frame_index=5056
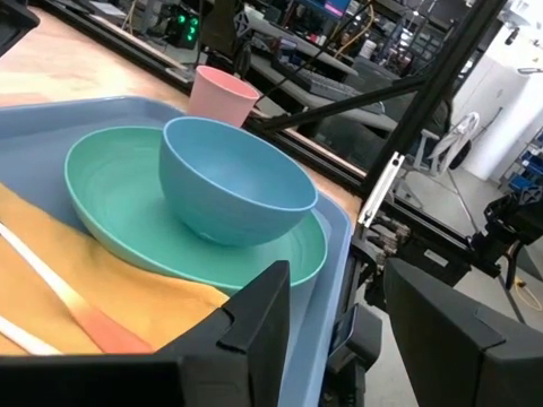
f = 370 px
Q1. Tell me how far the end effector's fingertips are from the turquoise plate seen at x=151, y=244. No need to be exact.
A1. 231 mm

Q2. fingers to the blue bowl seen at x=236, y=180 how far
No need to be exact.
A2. 296 mm

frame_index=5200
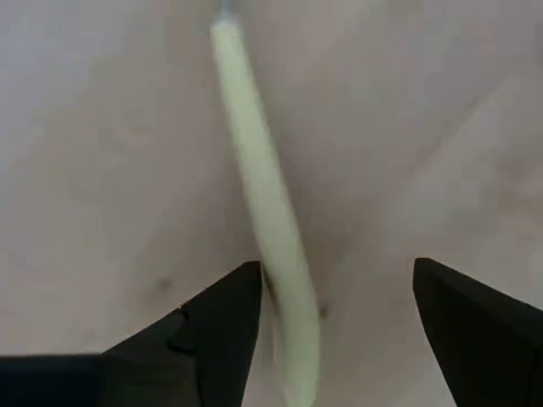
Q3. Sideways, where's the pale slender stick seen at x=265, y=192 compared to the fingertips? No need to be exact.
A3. 21 mm to the left

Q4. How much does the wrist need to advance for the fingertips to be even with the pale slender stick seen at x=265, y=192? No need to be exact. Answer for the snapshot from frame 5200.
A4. 7 mm

